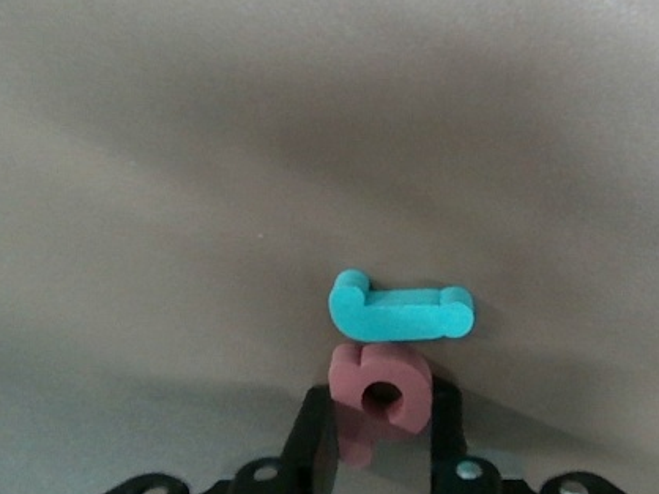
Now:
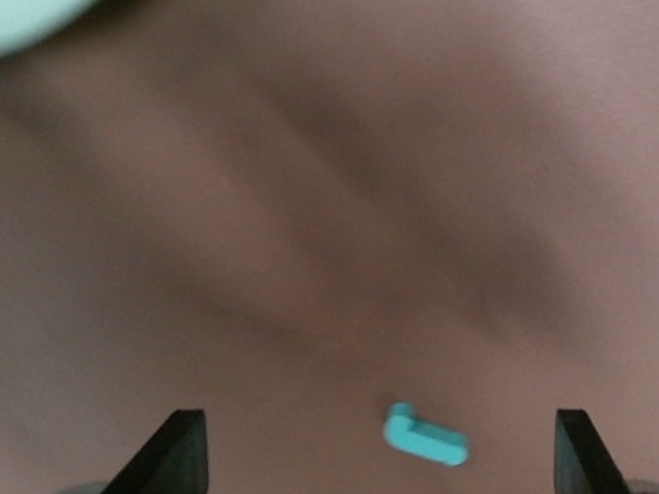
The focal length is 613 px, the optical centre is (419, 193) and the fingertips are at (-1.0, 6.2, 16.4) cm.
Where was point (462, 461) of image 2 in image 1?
[468, 331]
